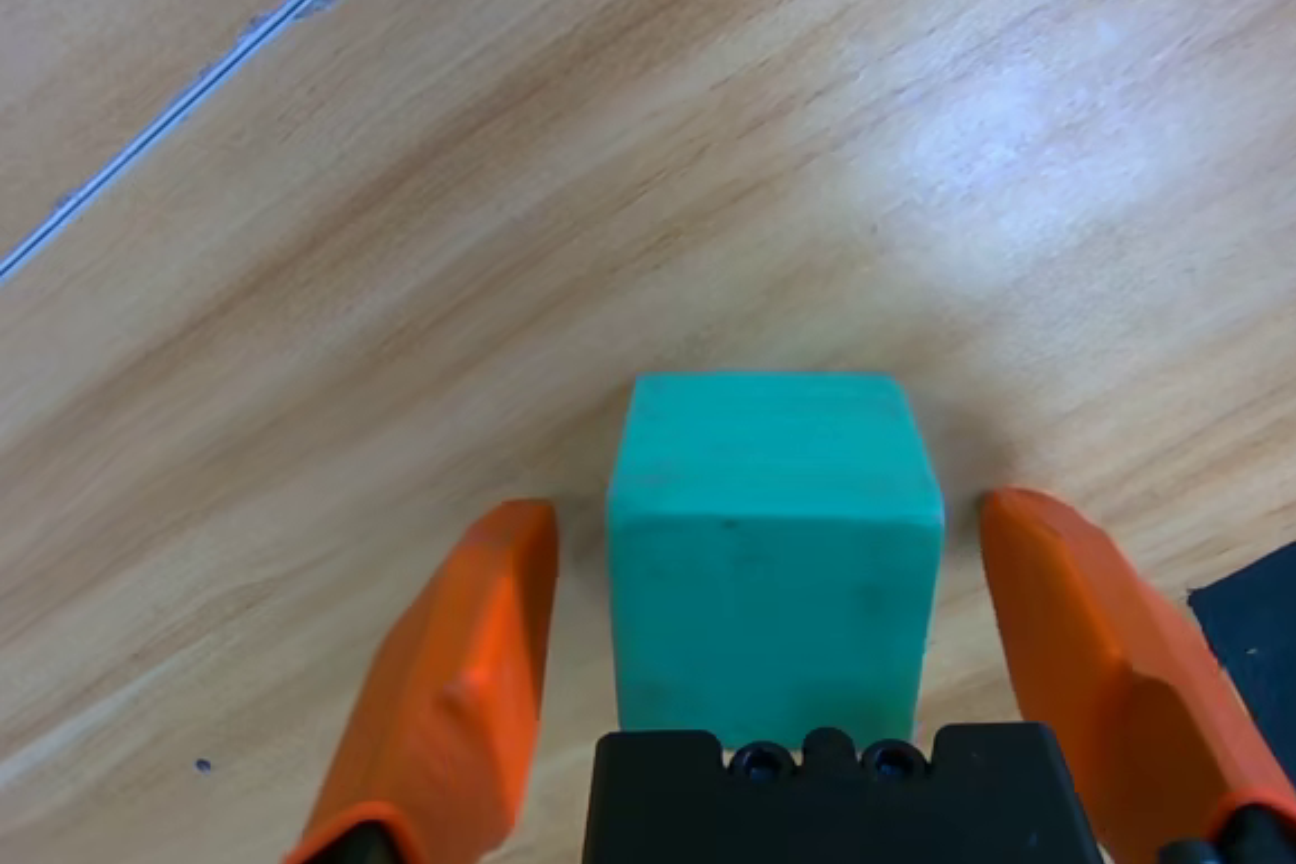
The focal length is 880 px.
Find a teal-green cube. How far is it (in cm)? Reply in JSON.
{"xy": [773, 502], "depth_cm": 10.3}
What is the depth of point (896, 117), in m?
0.12
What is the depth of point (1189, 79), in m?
0.12
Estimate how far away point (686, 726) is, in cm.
11.6
